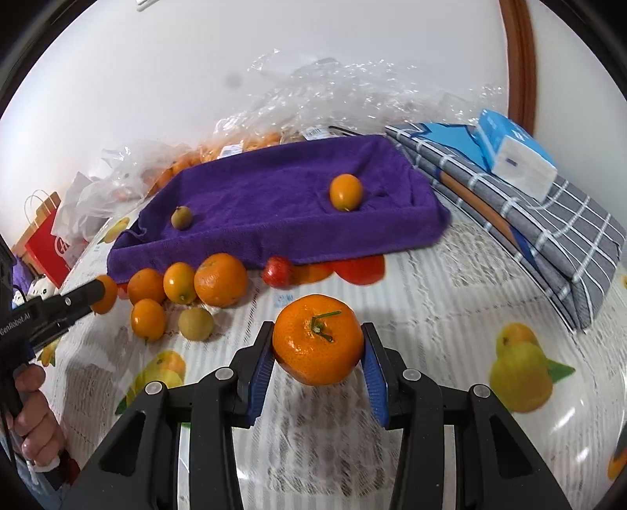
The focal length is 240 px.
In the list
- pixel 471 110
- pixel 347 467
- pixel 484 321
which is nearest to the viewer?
pixel 347 467

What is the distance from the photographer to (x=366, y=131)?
33.5 centimetres

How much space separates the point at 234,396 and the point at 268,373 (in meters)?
0.025

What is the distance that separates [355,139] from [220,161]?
207mm

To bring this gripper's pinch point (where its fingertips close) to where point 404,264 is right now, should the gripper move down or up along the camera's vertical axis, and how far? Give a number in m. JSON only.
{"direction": "up", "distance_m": 0.038}

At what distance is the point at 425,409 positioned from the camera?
0.189 ft

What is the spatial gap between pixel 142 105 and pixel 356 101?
49.8cm

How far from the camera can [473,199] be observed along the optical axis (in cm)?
18.5

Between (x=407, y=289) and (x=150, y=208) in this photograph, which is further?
(x=150, y=208)

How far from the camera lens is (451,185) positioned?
20.9 centimetres

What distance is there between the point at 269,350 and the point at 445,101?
1.735 feet

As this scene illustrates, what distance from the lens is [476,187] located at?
17.6 cm

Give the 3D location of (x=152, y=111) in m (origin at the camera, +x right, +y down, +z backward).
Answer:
(-0.393, -0.370, -0.382)

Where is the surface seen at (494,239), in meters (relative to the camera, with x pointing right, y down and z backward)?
(0.160, -0.024, -0.175)

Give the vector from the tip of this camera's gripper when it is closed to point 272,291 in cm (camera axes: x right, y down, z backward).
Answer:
(-3.4, -1.8, -4.8)

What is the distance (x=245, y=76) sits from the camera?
1.180 ft

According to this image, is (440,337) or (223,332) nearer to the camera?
(440,337)

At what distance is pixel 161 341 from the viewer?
0.507 ft

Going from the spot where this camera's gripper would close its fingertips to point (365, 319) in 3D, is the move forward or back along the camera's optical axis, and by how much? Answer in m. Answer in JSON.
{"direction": "forward", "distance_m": 0.020}

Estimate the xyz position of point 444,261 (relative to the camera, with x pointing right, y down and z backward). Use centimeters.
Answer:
(10.0, -0.4, -17.1)

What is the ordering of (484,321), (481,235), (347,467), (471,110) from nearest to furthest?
(347,467) < (484,321) < (481,235) < (471,110)

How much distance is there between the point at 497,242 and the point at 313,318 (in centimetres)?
18.5

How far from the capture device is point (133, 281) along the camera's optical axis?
167 millimetres

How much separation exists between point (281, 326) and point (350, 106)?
0.421 m

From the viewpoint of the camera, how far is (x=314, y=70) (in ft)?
1.147

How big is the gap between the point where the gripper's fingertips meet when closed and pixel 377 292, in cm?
5.6

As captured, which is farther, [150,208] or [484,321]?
[150,208]
